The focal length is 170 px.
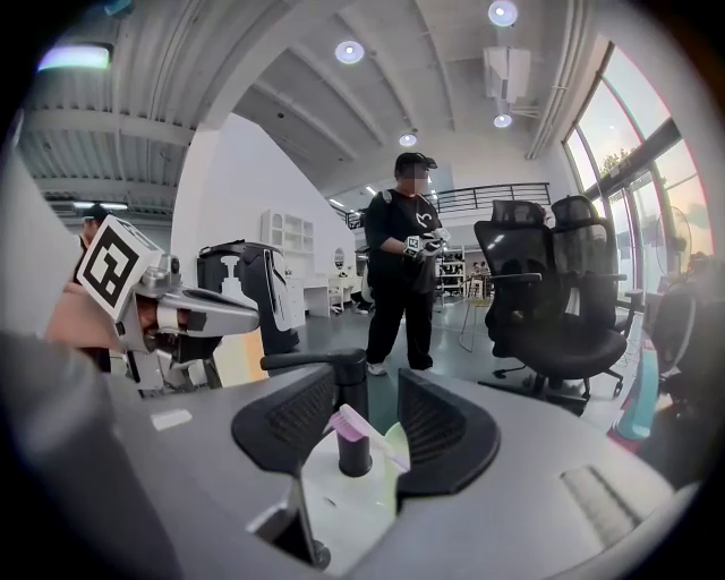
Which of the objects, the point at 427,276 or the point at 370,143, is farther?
the point at 370,143

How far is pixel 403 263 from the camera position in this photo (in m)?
1.010

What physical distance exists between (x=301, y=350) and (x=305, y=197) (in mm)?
2998

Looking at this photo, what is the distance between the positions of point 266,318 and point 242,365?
1234 mm

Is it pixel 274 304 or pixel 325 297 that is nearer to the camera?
pixel 274 304

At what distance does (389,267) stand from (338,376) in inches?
36.14

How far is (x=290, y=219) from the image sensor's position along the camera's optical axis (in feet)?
9.066

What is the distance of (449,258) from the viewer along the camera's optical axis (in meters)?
5.123

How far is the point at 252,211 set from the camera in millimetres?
2268

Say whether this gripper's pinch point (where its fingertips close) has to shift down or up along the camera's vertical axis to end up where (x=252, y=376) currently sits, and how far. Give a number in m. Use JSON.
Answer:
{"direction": "down", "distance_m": 0.116}

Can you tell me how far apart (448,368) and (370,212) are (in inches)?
50.68

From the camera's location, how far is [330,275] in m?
3.826

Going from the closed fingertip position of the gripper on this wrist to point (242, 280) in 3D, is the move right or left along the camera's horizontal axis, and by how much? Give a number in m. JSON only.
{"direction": "left", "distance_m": 0.920}

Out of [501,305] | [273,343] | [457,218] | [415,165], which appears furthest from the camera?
[457,218]

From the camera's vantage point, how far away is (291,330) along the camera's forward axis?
1660 mm

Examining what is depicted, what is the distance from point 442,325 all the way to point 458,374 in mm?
1312

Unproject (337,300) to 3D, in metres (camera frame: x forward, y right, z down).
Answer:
(3.663, -0.633, 0.324)

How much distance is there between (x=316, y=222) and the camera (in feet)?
11.395

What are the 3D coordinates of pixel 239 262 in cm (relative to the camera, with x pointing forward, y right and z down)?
(110.0, -94.6, -17.7)

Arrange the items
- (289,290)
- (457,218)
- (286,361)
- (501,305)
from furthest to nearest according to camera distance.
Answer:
(457,218) → (289,290) → (501,305) → (286,361)

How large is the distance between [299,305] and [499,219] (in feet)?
8.571

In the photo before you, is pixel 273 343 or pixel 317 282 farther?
pixel 317 282

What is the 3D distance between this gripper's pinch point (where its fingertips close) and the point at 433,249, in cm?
88.3

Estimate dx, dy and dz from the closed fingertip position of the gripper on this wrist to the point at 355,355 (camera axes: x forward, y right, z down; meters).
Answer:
(0.058, -0.004, 0.017)

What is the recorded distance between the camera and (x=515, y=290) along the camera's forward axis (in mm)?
600

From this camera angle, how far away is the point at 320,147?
5287 millimetres

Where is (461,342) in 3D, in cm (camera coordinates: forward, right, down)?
(165.8, 103.2, 61.6)
